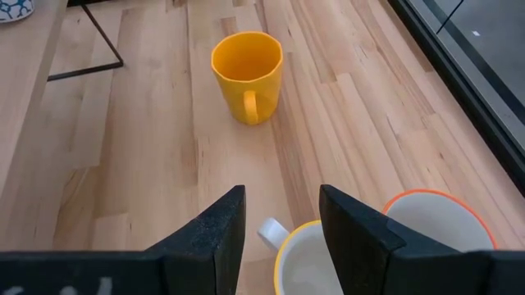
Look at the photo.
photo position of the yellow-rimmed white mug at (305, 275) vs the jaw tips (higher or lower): lower
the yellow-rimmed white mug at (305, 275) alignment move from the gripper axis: 29 mm to the right, then 145 mm down
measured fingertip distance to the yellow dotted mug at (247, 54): 293 mm
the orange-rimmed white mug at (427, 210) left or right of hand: right
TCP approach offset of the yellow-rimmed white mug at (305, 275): 96 mm
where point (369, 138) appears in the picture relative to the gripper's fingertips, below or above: above
